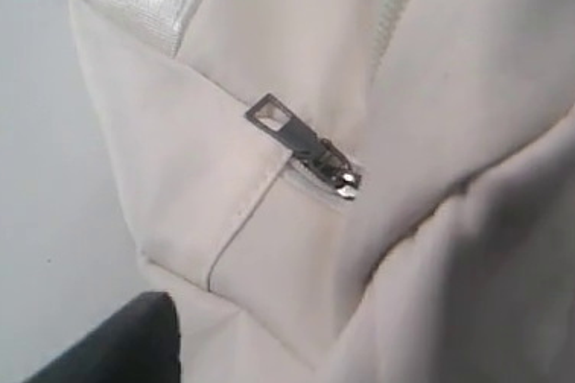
Q: What offset, measured in the gripper's frame, separates the fingertips from the grey zip slider in m?
A: Left: 0.034 metres, up: 0.002 metres, forward: 0.112 metres
Q: What offset, measured in the gripper's frame, separates the fingertips from the bag at x=414, y=107 in m?
A: Right: 0.005 metres, up: 0.033 metres, forward: 0.022 metres
